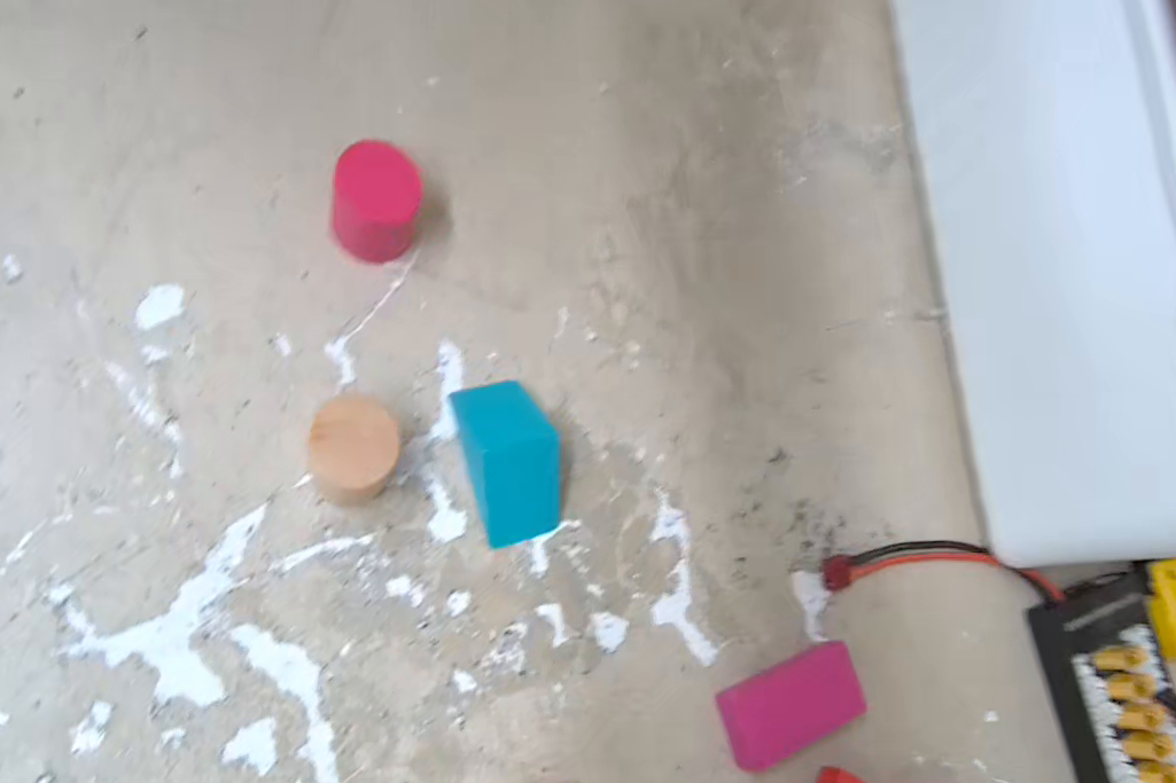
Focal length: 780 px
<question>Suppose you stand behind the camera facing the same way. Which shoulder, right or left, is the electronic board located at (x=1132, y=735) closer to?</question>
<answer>right</answer>
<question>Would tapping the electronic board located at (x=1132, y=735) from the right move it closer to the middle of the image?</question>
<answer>yes</answer>
